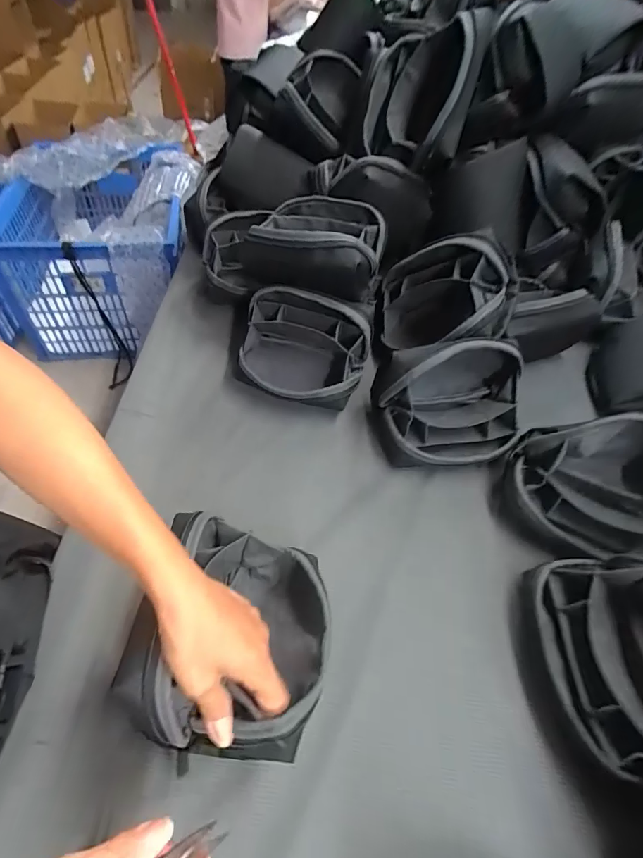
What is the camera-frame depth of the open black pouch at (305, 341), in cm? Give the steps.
Edges: (244, 333), (366, 362)
True size across the line of sight ≈ 16.4 cm
Size in the image = √((366 − 244)² + (362 − 333)²) = 125 px
Focal length ≈ 410 px
Distance from the camera = focal length × true size / size in the image = 410 × 16.4 / 125 = 53.8 cm
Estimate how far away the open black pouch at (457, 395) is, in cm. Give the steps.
Edges: (370, 403), (516, 402)
True size across the line of sight ≈ 17.1 cm
Size in the image = √((516 − 370)² + (403 − 402)²) = 146 px
Distance from the camera = focal length × true size / size in the image = 410 × 17.1 / 146 = 48.0 cm
